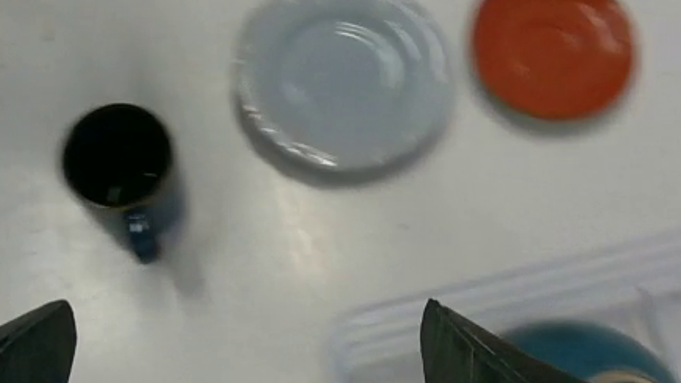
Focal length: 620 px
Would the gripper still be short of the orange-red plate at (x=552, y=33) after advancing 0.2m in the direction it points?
yes

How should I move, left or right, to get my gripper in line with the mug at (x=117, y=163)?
left

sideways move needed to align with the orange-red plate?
0.207m to the right

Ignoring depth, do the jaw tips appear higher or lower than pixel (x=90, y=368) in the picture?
higher

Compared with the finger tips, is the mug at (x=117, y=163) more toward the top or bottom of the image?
top

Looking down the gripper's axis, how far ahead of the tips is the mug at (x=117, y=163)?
approx. 0.197m

